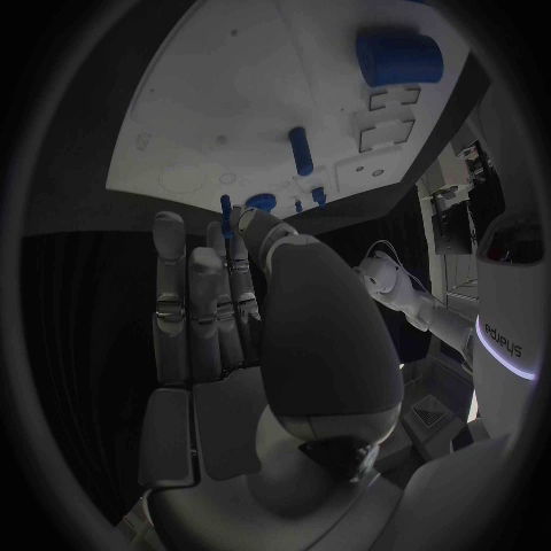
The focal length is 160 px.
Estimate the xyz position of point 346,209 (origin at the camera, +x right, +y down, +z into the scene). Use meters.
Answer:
(0.233, -0.163, 0.432)

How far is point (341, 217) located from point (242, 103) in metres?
0.51

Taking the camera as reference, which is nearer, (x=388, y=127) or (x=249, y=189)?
(x=388, y=127)

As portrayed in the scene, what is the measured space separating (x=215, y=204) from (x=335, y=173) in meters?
0.20

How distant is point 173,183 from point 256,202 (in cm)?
13.7

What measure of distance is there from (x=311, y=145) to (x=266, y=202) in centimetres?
12.3

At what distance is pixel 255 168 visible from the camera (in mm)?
170

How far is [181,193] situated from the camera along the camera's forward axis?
0.18 metres

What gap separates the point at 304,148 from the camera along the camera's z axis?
120mm

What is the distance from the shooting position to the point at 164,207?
0.20 m

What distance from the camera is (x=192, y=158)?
12.5cm

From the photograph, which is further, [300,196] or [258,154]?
[300,196]

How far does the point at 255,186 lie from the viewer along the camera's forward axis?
0.22 meters

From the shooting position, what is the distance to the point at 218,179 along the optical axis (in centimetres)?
17.5

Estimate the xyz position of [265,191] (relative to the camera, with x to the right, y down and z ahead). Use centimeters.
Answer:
(-1.0, -11.2, 24.3)

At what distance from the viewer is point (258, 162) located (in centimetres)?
16.1

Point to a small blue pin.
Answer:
(226, 214)

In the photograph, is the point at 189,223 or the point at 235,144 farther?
the point at 189,223
